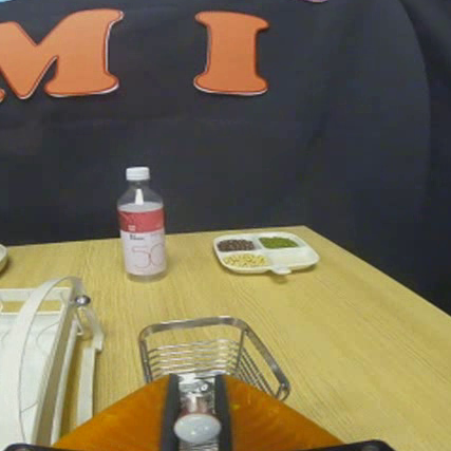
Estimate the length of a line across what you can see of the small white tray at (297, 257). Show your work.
True span: about 16.9 cm
Opposite edges: (214, 252), (316, 252)
Apparent span = 316 - 214 = 102 px
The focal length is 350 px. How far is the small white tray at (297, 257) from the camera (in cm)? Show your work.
Distance = focal length * true span / apparent span = 350 * 16.9 / 102 = 58.0 cm
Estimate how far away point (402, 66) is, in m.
0.549
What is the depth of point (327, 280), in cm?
48.8
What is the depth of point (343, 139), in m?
0.632
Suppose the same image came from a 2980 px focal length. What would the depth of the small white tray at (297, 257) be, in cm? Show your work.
Distance = focal length * true span / apparent span = 2980 * 16.9 / 102 = 493.7 cm
